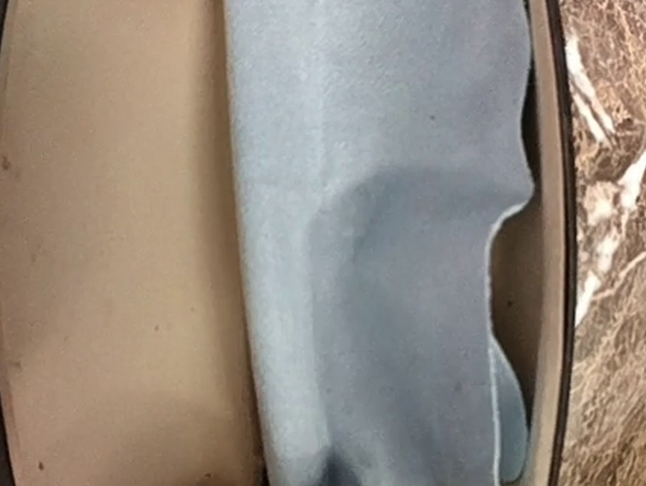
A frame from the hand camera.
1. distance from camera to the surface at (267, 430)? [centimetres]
About 9.9 cm.
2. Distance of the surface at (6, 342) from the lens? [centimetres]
About 6.4 cm.
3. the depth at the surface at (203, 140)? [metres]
About 0.101 m.
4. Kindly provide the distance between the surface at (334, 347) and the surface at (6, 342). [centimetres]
About 6.0 cm.
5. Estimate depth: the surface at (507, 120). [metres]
About 0.082 m.
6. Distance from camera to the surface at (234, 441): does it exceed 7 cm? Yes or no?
Yes.
